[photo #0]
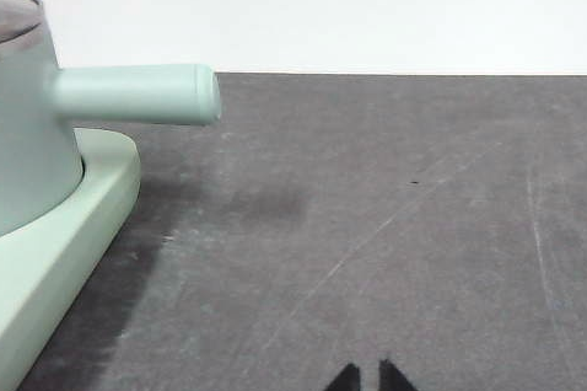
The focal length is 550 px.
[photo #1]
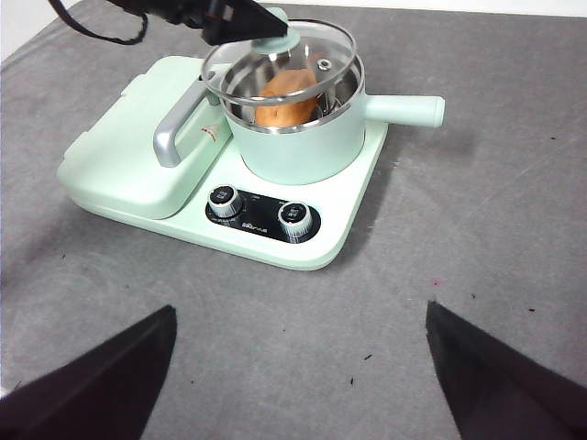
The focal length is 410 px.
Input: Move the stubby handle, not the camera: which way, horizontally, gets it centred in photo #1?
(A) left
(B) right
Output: A
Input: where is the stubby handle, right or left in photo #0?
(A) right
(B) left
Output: B
